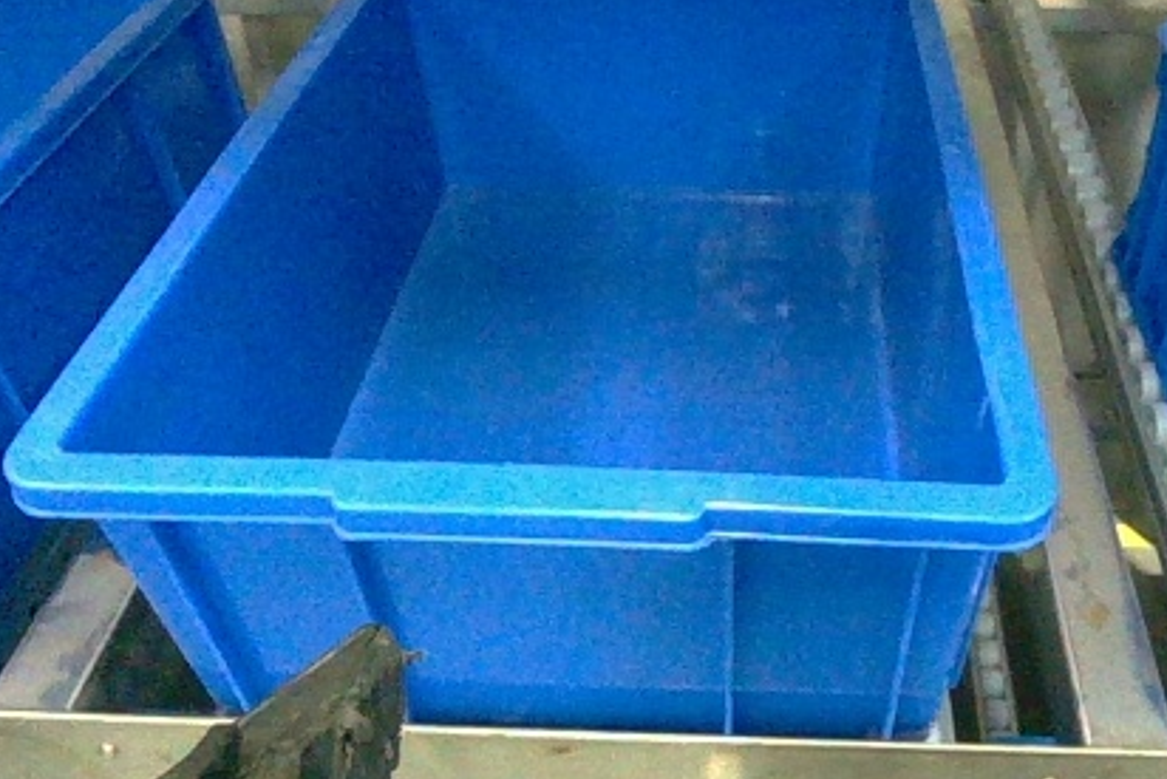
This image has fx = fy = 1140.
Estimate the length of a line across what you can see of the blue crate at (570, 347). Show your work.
Actual span ~ 35.0 cm
Edge pixels: (98, 328), (1021, 353)
Span in pixels = sqrt((1021 - 98)**2 + (353 - 328)**2) = 923 px
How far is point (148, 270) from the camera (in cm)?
44.9
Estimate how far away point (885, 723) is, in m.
0.482
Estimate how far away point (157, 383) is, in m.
0.439
